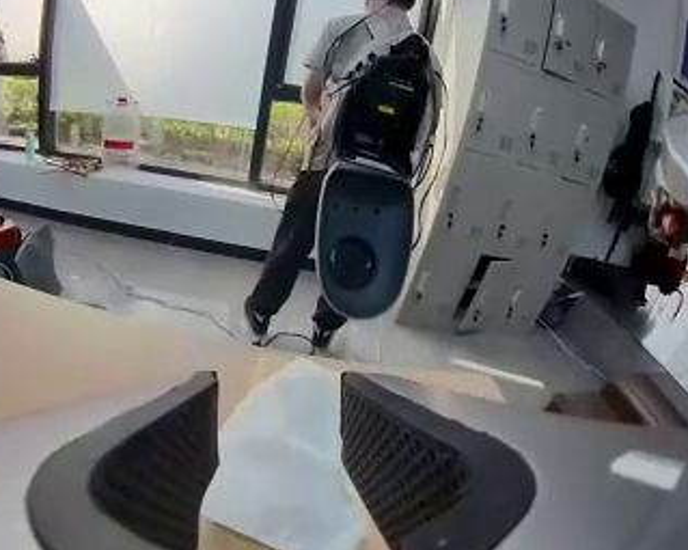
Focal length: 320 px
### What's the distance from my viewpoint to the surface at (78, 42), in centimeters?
About 137.8 cm from the camera.

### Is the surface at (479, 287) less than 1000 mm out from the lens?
no

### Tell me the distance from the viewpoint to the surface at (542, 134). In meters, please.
The surface at (542, 134) sits about 1.383 m away.

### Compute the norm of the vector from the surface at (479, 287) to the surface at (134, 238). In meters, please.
I'd say 2.061 m.

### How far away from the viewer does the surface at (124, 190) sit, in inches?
I'd estimate 65.2 in.

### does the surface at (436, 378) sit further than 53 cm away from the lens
no

